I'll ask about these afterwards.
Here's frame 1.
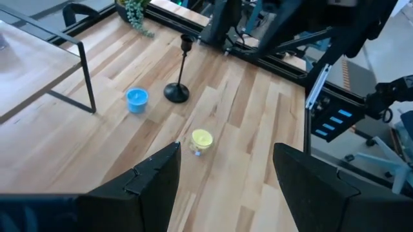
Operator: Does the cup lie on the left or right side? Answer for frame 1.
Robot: left
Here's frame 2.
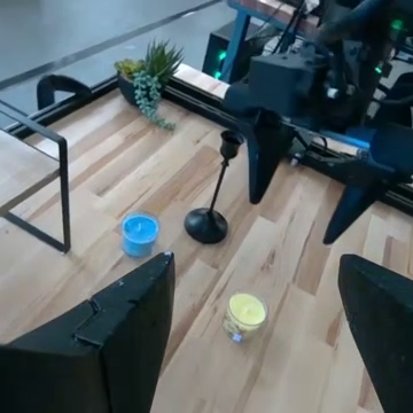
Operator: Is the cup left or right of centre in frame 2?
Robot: left
